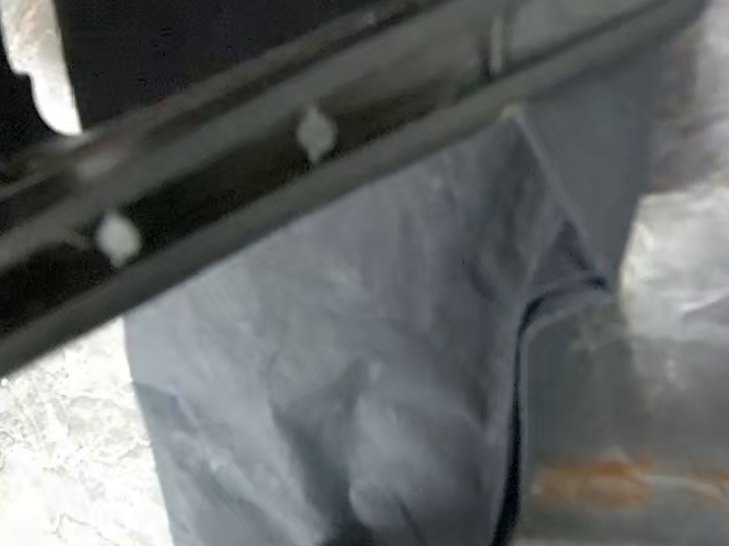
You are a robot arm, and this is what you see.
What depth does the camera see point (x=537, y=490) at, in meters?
0.09 m
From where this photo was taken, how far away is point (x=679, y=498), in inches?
3 in
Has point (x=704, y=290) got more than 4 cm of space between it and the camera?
yes
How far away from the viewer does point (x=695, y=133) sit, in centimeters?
6 cm
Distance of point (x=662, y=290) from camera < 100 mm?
yes
